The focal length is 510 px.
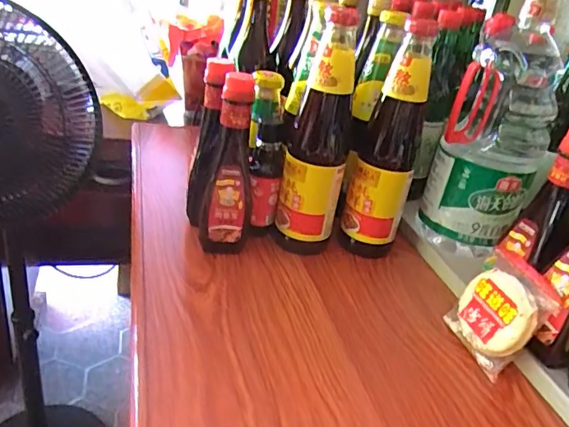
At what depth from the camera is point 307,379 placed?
0.427 metres

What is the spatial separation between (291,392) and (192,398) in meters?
0.079

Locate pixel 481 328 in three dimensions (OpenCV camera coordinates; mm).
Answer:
(189, 111, 496)

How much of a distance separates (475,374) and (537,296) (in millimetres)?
92

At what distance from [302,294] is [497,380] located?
0.654ft

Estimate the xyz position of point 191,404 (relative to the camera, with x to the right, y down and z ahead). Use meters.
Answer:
(-0.071, 0.147, 0.389)

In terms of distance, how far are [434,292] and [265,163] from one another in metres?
0.252

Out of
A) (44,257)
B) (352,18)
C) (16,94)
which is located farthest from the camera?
(44,257)

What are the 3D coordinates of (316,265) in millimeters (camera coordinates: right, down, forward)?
(38, 62, 604)

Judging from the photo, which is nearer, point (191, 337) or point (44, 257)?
point (191, 337)

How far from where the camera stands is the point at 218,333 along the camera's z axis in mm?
454

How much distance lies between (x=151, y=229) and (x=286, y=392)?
31.5 centimetres

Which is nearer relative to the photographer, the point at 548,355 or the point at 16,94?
the point at 548,355

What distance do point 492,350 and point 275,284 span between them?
218 millimetres

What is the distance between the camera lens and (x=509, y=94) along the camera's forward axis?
58.9 cm

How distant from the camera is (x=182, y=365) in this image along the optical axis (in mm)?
420

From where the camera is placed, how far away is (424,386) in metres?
0.449

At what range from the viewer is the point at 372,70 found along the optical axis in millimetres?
688

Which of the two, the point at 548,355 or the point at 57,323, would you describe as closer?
the point at 548,355

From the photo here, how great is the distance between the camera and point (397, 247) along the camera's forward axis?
66.6cm

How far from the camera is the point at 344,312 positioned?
1.707ft

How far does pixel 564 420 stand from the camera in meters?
0.454

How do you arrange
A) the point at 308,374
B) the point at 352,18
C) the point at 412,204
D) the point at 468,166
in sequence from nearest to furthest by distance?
the point at 308,374
the point at 352,18
the point at 468,166
the point at 412,204
